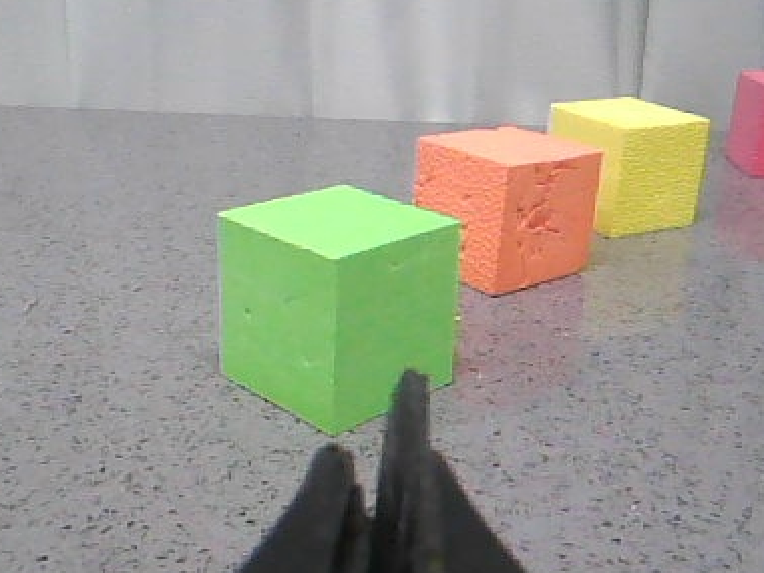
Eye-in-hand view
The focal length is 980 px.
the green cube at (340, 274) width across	0.08 meters.
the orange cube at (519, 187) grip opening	0.08 meters.
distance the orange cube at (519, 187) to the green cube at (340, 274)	0.15 meters.
